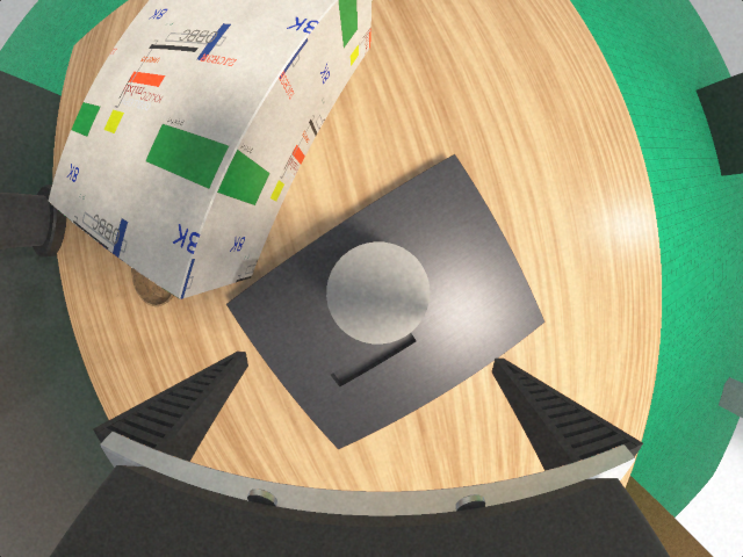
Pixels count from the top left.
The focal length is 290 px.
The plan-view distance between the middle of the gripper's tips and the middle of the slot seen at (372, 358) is 38 mm.
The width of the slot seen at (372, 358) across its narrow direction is 12 mm.
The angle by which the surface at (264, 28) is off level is 0°.
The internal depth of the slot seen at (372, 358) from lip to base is 9 mm.
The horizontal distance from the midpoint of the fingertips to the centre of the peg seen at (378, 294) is 20 mm.
